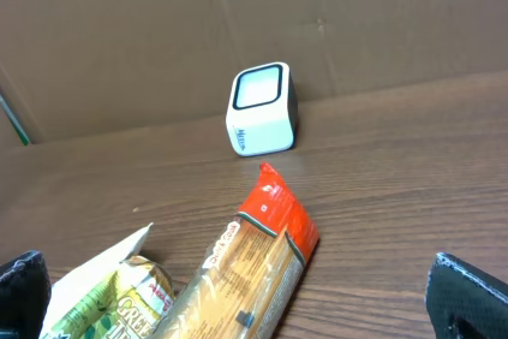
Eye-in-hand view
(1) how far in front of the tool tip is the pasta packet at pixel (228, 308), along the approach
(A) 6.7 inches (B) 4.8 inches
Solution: B
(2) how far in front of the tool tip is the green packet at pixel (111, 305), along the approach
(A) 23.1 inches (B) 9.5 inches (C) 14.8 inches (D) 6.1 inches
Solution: D
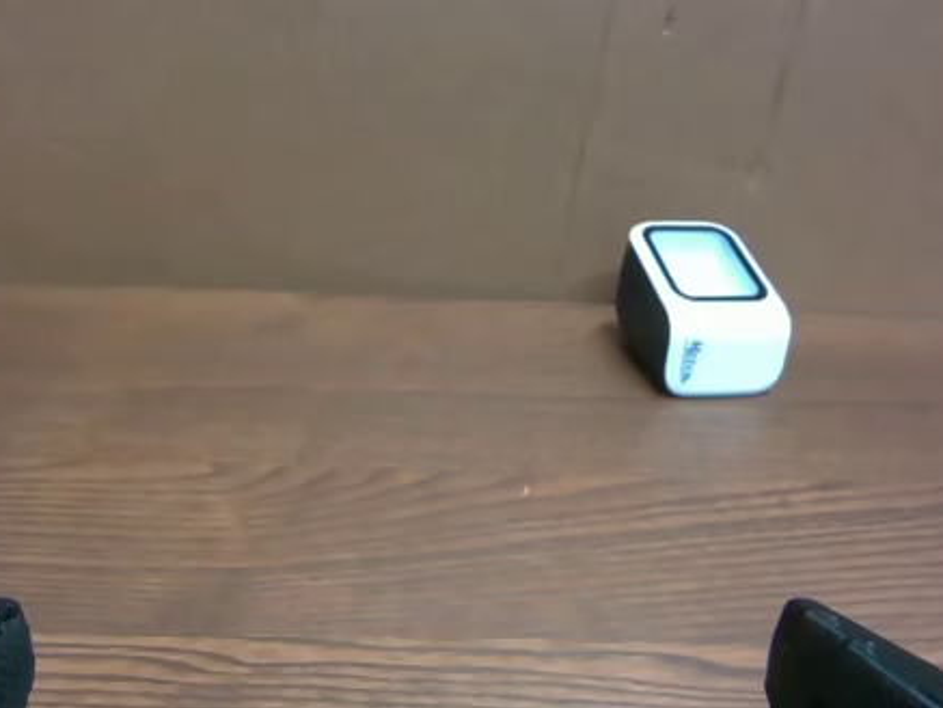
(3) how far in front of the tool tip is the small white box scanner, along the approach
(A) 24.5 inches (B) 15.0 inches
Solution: B
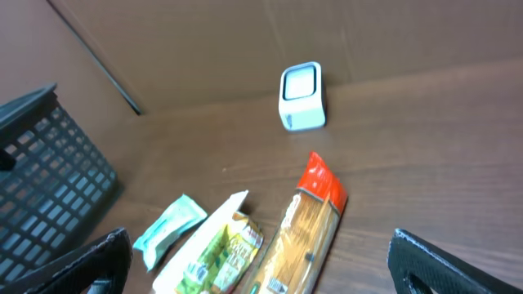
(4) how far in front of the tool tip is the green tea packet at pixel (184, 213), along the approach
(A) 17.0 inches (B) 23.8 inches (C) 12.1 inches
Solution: C
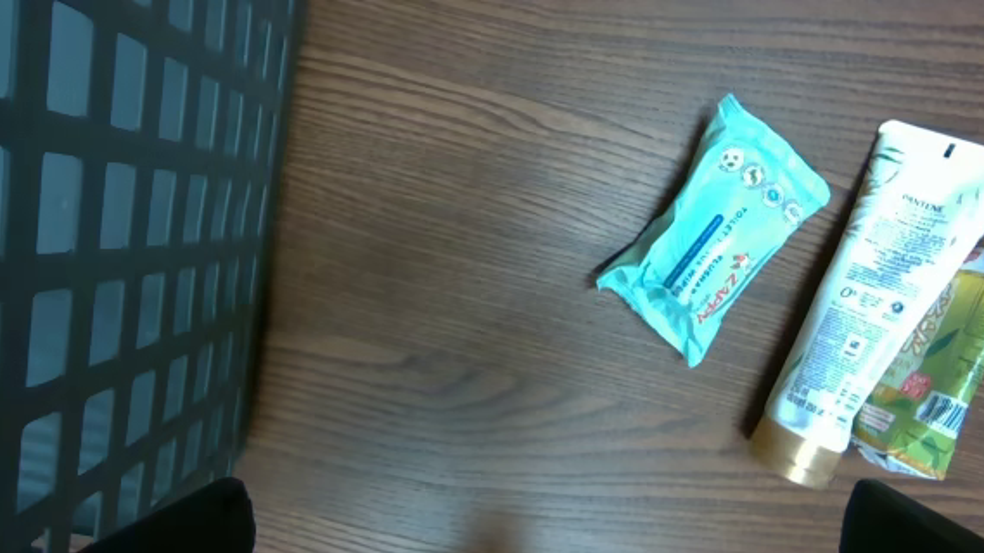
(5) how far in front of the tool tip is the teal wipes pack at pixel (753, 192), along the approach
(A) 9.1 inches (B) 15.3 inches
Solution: A
